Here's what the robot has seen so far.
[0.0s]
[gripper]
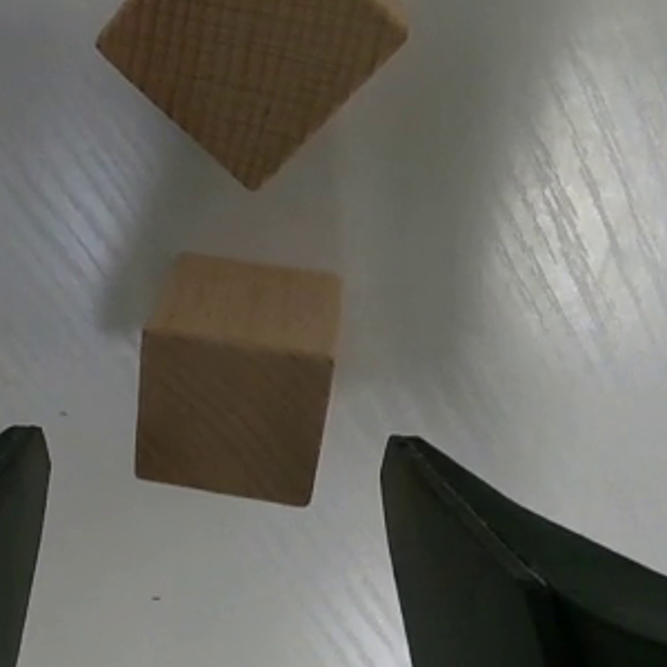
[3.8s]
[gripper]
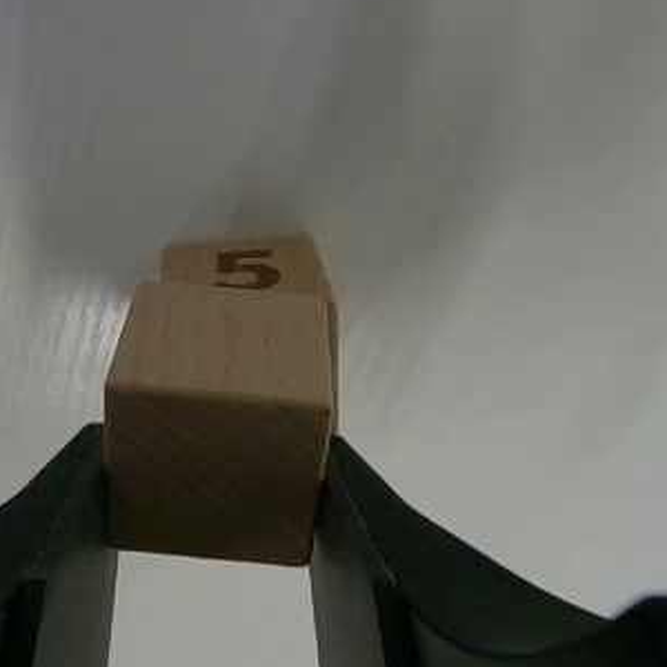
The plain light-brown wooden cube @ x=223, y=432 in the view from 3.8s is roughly 31mm across.
